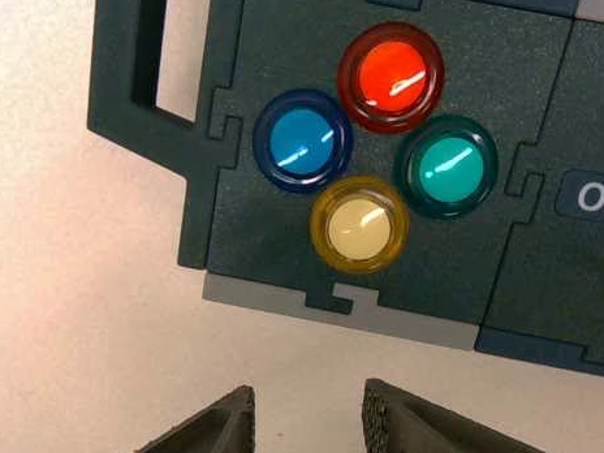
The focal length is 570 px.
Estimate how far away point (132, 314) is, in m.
0.300
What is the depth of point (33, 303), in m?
0.303
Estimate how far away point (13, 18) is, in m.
0.261
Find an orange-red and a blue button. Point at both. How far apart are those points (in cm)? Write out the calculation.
Orange-red: pixel (389, 74), depth ≈ 16.7 cm
Blue button: pixel (303, 139), depth ≈ 17.4 cm
Gap in the image plane ≈ 3.0 cm
Depth gap = 17.4 − 16.7 = 0.7 cm
Distance = √(gap in the image plane² + depth gap²) = √(3.0² + 0.7²) = 3.1 cm
